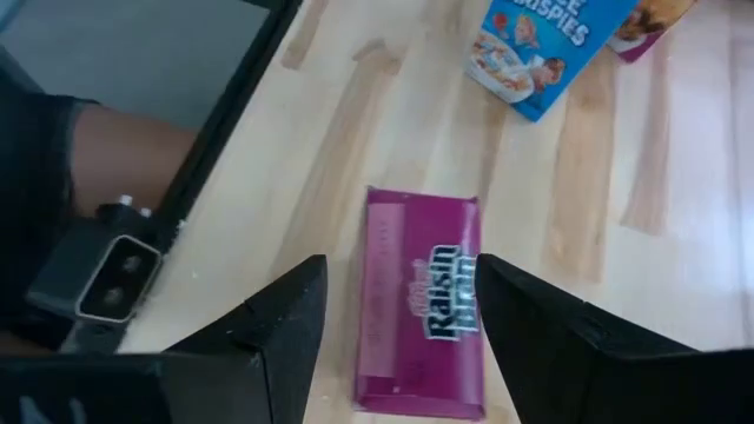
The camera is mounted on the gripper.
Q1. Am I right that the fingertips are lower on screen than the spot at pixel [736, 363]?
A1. Nope.

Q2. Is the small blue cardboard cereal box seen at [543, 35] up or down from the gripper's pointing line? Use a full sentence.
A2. For pointing at the small blue cardboard cereal box seen at [543, 35], the required vertical shift in the tool frame is up.

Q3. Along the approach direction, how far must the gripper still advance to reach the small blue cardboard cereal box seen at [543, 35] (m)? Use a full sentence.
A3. The approach depth from the fingertips to the small blue cardboard cereal box seen at [543, 35] is about 0.167 m.

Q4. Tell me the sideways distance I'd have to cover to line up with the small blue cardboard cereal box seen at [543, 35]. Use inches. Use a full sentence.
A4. The horizontal offset in the image from the tool tip to the small blue cardboard cereal box seen at [543, 35] is 3.8 in right.

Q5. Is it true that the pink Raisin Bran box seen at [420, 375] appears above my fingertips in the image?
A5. Nope.

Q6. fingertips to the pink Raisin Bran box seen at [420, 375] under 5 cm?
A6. yep

